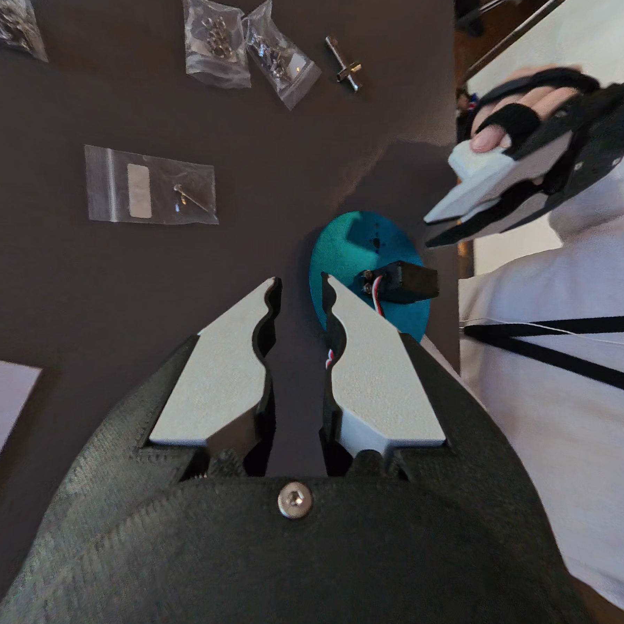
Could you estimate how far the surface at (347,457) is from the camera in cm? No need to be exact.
19 centimetres
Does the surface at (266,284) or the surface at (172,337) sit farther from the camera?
The surface at (172,337)
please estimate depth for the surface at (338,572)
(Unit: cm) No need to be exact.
4 centimetres
